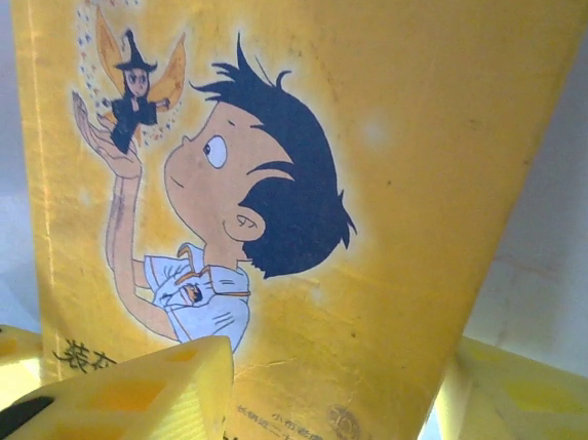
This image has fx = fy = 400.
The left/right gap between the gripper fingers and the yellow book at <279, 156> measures one centimetre left.
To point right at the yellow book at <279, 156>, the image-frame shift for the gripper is up.
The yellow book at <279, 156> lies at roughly nine centimetres from the camera.
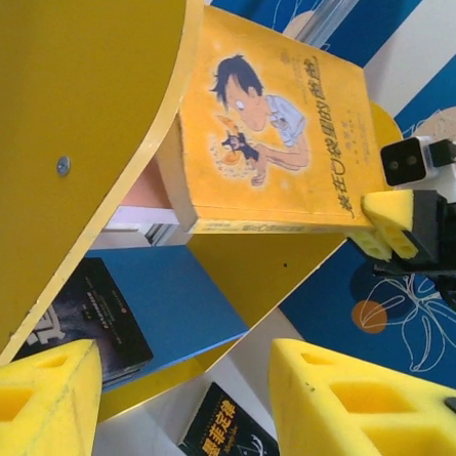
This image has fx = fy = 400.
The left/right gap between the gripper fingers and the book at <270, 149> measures six centimetres right.
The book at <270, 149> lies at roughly twenty-six centimetres from the camera.
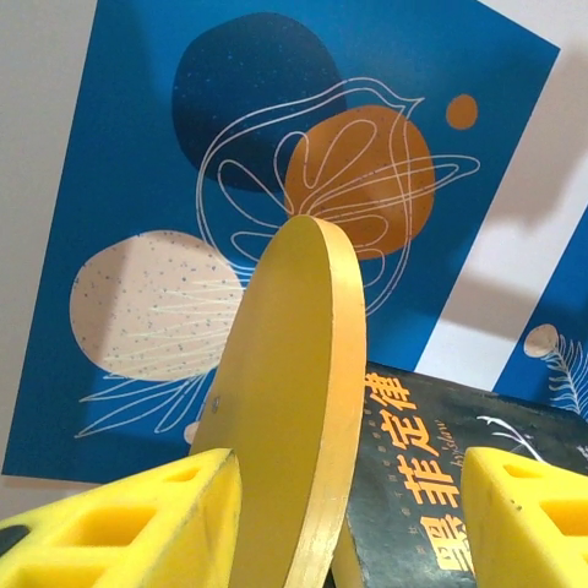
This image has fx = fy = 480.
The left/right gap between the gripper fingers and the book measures two centimetres right.
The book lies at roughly twenty-one centimetres from the camera.
